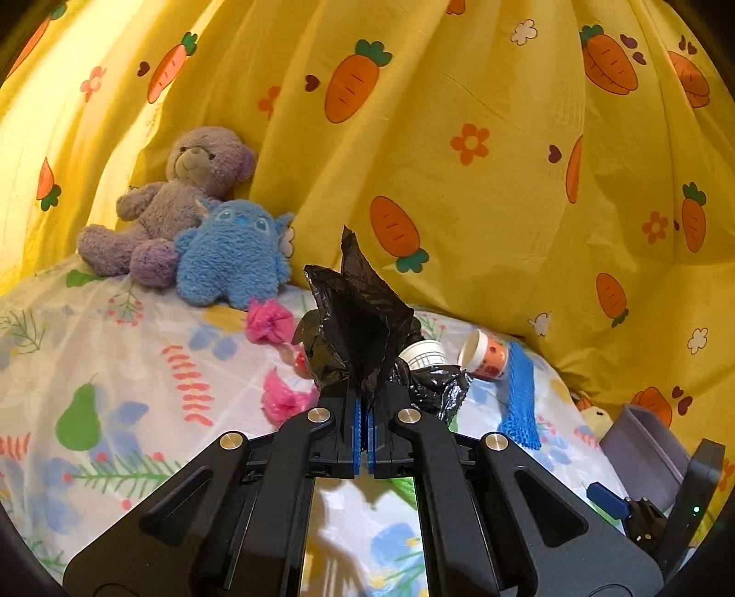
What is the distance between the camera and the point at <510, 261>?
44.6 centimeters
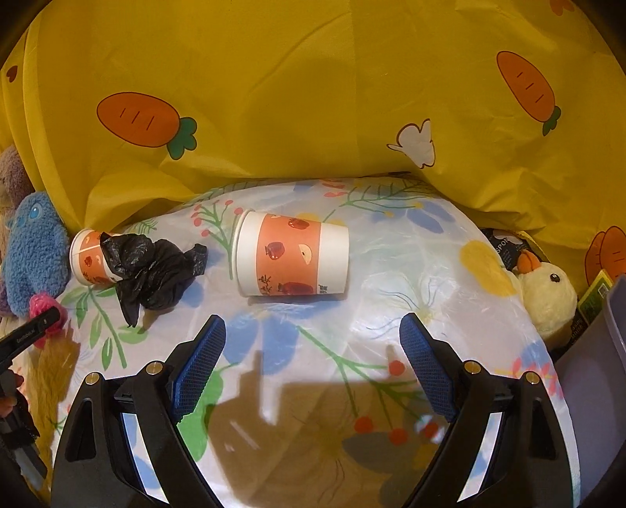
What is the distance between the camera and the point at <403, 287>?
18.9 centimeters
